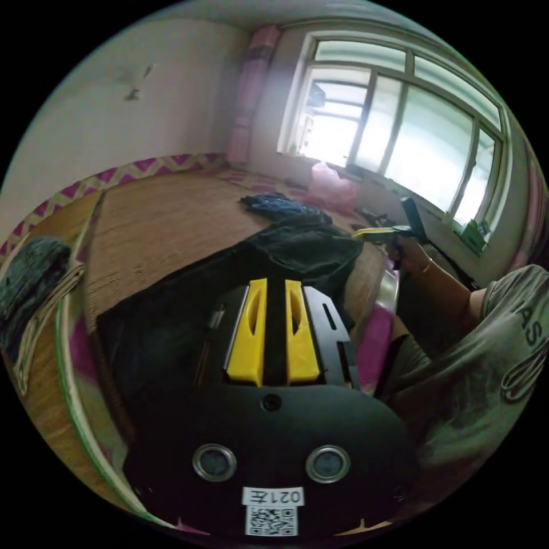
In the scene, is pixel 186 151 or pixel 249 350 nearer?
pixel 249 350

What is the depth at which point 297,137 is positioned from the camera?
133.7 centimetres

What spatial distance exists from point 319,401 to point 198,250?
16.96 inches

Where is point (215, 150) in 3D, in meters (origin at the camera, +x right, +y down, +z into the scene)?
(-0.788, -1.635, 1.596)

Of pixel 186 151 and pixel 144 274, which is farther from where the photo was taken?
pixel 186 151

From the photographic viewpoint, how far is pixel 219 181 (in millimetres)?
1082

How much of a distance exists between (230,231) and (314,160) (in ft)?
4.491

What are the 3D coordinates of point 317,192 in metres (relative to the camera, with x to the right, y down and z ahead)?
(0.278, -0.602, 1.018)

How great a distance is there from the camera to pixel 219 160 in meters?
1.724

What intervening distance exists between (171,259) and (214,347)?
36.9 cm

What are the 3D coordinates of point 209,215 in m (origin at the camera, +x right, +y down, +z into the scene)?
(-0.264, -0.241, 0.564)

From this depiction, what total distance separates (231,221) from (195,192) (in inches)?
19.31

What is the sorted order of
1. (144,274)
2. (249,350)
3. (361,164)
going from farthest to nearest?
1. (361,164)
2. (144,274)
3. (249,350)

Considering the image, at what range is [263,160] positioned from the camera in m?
1.553

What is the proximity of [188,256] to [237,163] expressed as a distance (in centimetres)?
192.0

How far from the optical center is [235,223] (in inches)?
21.52

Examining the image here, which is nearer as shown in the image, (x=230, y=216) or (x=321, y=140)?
(x=230, y=216)

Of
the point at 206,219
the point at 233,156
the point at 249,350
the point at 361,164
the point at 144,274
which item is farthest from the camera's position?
the point at 233,156

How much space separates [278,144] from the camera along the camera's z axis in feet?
4.535

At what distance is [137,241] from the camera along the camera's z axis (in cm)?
37.2

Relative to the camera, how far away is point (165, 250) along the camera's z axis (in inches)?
14.45

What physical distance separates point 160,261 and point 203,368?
0.380 m

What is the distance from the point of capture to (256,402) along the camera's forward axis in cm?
4.5
